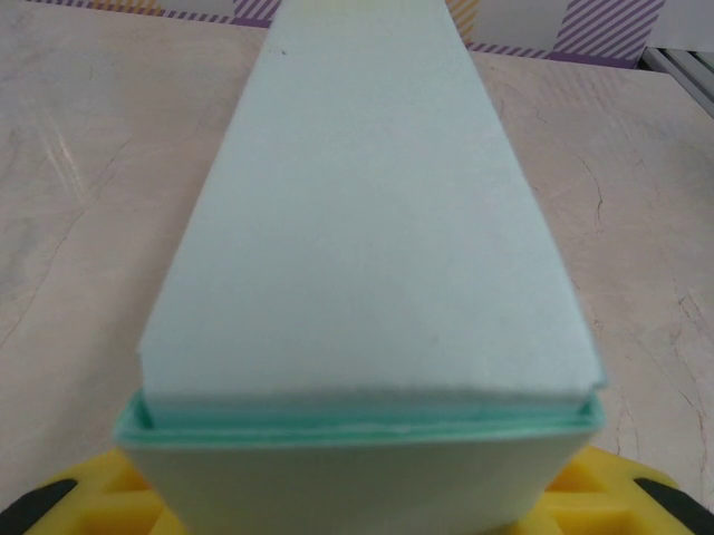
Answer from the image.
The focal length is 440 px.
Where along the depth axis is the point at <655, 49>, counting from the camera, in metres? 0.445 metres.
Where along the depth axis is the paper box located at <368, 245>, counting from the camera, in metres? 0.050 metres.
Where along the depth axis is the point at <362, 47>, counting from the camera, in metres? 0.087 metres.
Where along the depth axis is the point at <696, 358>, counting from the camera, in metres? 0.165 metres.
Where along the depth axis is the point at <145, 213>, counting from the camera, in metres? 0.211 metres.
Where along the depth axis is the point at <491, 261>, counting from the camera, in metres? 0.049 metres.
